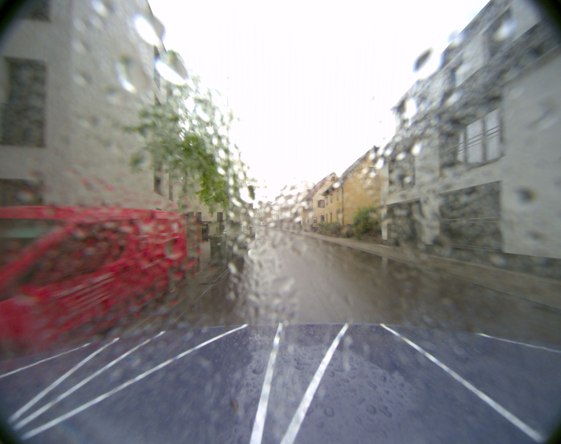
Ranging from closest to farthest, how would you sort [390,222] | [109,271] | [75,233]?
1. [75,233]
2. [109,271]
3. [390,222]

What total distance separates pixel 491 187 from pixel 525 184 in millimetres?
891

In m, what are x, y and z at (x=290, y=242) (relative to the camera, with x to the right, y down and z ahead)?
(0.81, 1.58, 16.97)

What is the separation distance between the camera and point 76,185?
18.8 feet

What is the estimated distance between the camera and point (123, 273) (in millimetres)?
2732

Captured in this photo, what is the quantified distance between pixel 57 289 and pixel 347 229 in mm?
20420

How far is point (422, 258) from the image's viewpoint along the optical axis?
342 inches

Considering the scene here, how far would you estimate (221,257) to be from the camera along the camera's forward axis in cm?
676

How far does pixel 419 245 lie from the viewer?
1026 cm

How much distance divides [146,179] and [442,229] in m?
14.4

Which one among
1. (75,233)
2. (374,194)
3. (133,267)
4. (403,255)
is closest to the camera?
(75,233)

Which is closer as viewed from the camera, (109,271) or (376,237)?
(109,271)

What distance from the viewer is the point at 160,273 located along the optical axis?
11.5 feet

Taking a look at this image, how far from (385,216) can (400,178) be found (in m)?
2.46

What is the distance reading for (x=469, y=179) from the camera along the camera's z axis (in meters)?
6.97

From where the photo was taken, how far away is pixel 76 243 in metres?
2.21

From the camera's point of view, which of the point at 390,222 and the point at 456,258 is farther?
the point at 390,222

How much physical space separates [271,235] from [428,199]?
1933 centimetres

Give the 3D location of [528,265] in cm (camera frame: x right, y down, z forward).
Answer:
(673, 111, 537)

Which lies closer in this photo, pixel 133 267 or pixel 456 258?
pixel 133 267

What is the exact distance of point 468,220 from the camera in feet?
23.9

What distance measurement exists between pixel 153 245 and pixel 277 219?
61.1 m

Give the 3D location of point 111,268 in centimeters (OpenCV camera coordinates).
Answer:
(-220, 58, 256)
